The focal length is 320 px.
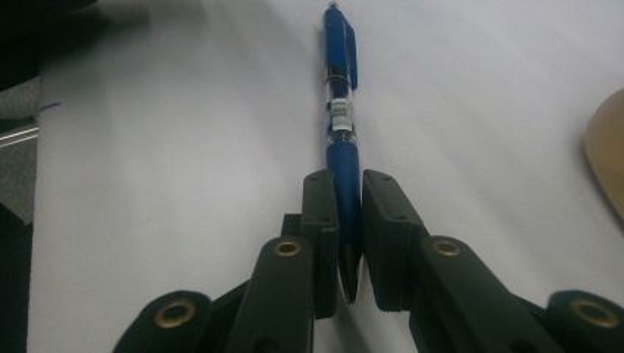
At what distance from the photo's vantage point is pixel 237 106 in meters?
0.138

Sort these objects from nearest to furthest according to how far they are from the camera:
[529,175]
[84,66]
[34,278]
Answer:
1. [34,278]
2. [529,175]
3. [84,66]

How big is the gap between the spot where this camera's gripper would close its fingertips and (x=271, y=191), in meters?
0.024

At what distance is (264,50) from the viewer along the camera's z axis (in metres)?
0.158

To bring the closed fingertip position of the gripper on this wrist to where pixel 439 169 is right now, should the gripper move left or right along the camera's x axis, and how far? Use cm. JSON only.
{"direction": "right", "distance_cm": 4.0}

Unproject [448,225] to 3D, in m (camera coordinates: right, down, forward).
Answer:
(0.047, 0.017, 0.110)

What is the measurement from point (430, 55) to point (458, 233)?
0.310 feet

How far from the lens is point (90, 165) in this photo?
122 mm

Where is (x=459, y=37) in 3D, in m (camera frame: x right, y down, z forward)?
(0.077, -0.073, 0.166)

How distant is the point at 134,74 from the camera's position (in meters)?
0.149

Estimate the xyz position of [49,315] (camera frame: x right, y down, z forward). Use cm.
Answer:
(-7.8, 4.1, 9.4)

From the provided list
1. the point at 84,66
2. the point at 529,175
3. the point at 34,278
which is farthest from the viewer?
the point at 84,66

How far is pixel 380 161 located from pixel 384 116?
23 millimetres

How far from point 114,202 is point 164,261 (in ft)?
0.103

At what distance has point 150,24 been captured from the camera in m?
0.169

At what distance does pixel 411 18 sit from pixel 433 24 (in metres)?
0.012

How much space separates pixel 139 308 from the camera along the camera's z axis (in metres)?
0.095

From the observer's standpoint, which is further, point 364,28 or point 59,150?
point 364,28

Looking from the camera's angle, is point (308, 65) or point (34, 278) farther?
point (308, 65)

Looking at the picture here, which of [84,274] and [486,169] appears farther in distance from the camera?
[486,169]

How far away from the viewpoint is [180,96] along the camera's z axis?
14.1 centimetres

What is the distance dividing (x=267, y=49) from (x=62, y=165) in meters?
0.101

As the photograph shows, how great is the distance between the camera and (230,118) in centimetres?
13.5

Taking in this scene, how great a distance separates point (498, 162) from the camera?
0.125 meters

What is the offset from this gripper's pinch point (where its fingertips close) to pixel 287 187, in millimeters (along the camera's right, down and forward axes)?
(-18, -2, 5)

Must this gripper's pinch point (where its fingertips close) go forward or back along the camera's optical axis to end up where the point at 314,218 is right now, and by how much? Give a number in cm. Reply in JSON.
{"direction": "back", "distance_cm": 4.1}

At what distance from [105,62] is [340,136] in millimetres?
128
